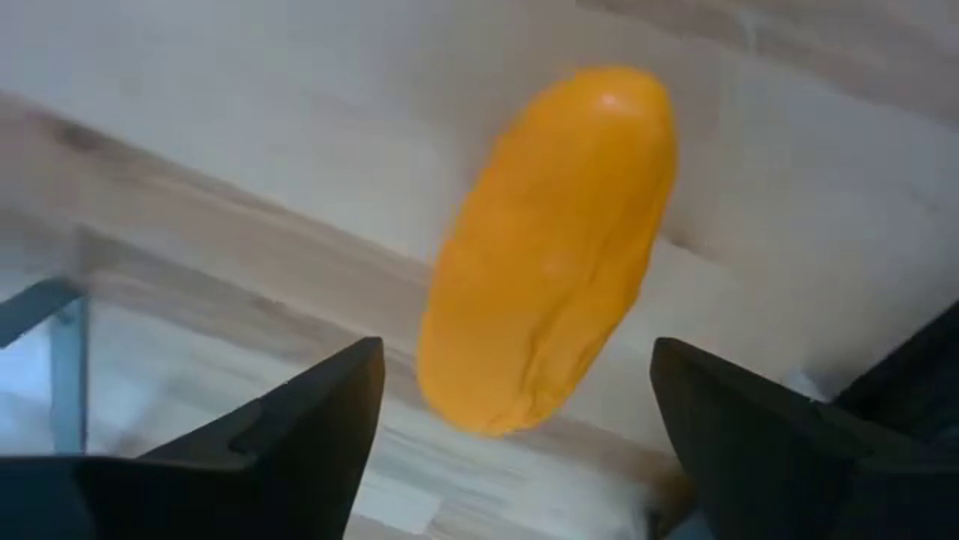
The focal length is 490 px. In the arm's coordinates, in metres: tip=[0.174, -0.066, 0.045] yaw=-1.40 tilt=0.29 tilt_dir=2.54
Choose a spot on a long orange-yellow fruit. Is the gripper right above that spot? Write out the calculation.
Long orange-yellow fruit: at (544, 255)
Going straight down, the gripper lands at: (533, 331)
Gap right in the image ≈ 0.002 m
Gap up in the image ≈ 0.021 m
Image right, in the arm's axes = (cos(yaw), sin(yaw)) = (cos(-1.40), sin(-1.40)) = (0.170, -0.985)
Image up, in the arm's axes = (-sin(yaw), cos(yaw)) = (0.985, 0.170)
Move = gap right × image right + gap up × image up = 0.002 × (0.170, -0.985) + 0.021 × (0.985, 0.170) = (0.021, 0.002) m
Target = tip + move = (0.174, -0.066) + (0.021, 0.002) = (0.195, -0.064) m
Length of the move = √(0.021² + 0.002²) = 0.021 m
Lined up (within 0.02 m)? 0.021 ≥ 0.02, so no
